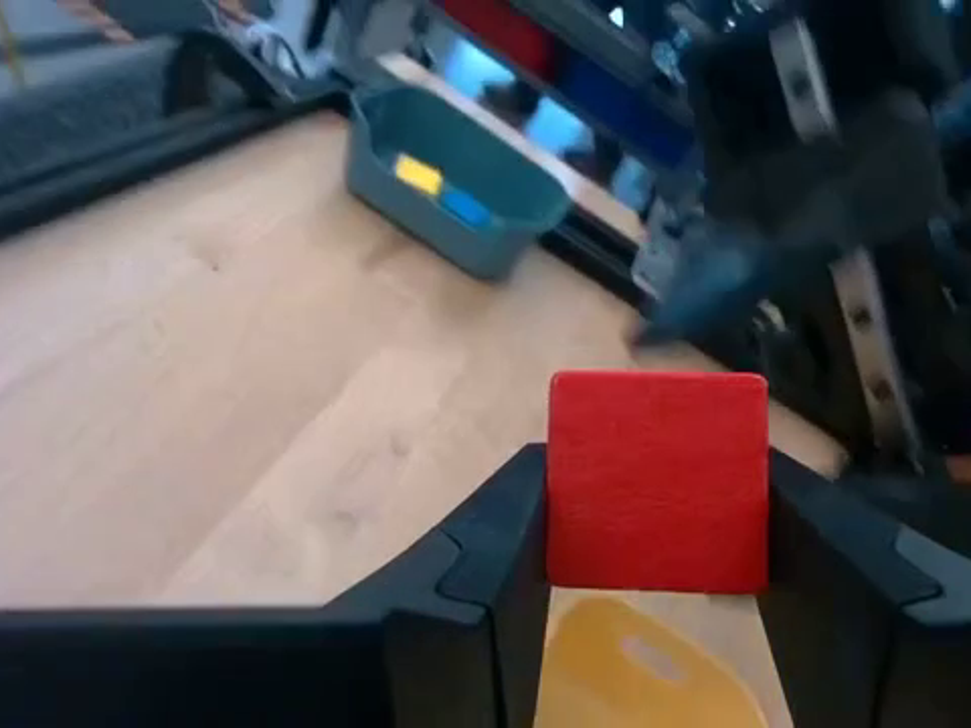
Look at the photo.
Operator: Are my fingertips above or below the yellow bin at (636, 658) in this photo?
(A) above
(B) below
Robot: A
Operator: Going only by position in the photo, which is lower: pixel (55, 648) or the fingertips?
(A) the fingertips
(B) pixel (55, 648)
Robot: B
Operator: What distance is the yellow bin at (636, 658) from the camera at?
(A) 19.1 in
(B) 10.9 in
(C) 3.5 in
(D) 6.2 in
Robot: B
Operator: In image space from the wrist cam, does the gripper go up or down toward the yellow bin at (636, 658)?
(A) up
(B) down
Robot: B
